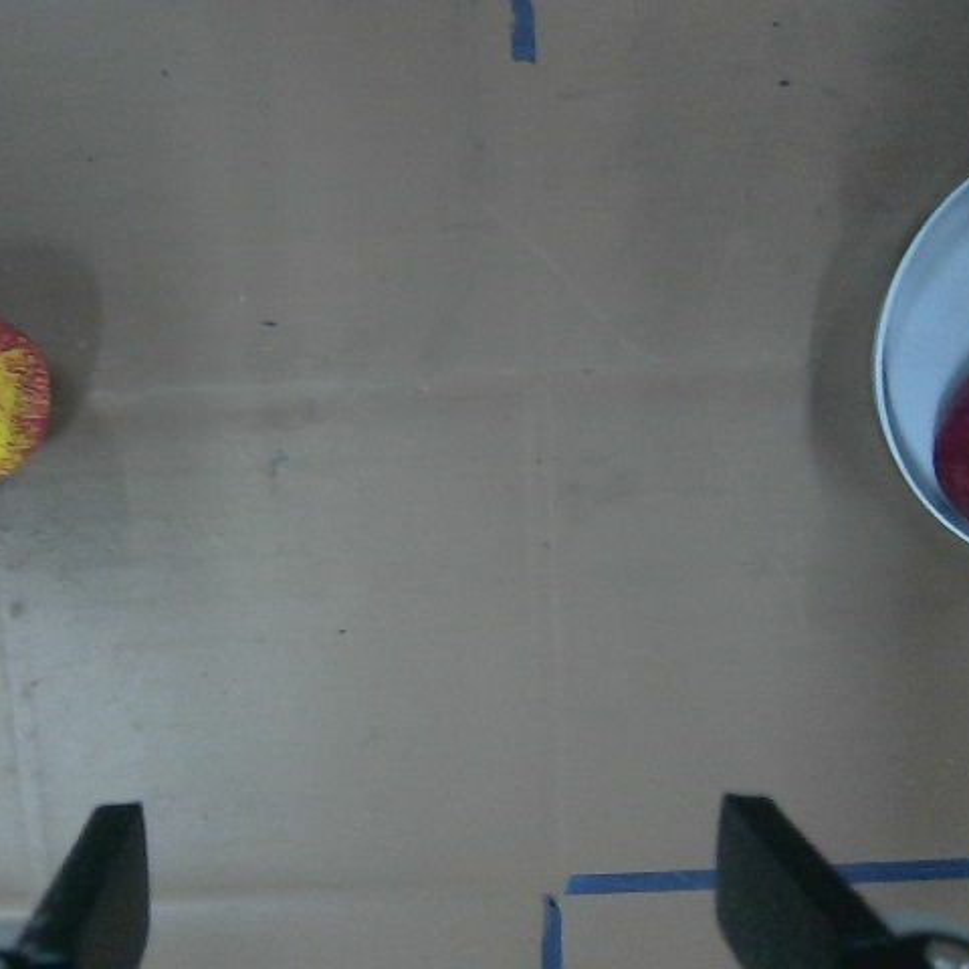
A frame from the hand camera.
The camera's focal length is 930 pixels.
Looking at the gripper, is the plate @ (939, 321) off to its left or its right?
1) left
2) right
2
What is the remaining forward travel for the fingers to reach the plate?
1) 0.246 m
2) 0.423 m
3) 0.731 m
1
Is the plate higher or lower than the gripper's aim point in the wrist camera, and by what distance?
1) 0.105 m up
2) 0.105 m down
1
